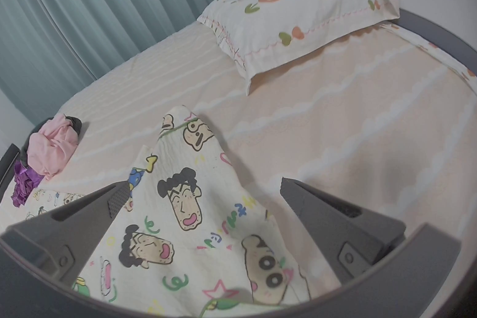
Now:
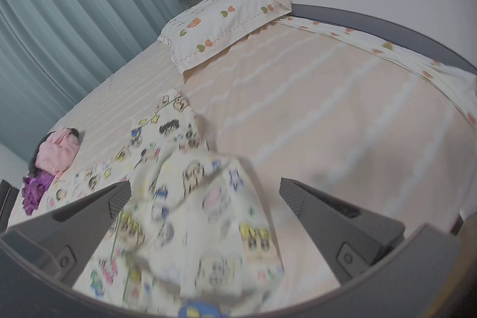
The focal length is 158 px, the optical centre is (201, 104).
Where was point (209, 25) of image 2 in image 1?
[298, 5]
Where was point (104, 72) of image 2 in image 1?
[131, 50]
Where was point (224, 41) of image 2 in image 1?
[319, 36]
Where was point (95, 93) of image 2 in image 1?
[116, 73]
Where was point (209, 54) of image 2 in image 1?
[296, 52]
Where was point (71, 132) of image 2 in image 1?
[70, 124]
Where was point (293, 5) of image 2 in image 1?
[400, 11]
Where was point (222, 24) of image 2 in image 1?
[318, 8]
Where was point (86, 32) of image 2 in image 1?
[116, 4]
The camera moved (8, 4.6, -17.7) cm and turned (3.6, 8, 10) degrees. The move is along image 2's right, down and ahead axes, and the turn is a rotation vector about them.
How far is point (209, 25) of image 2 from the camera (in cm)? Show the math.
In image 1: (298, 5)
Lens distortion: too large to triangulate
Estimated depth ≈ 42.3 cm
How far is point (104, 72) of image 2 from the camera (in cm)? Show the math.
In image 1: (131, 50)
Lens distortion: too large to triangulate
Estimated depth ≈ 143.1 cm
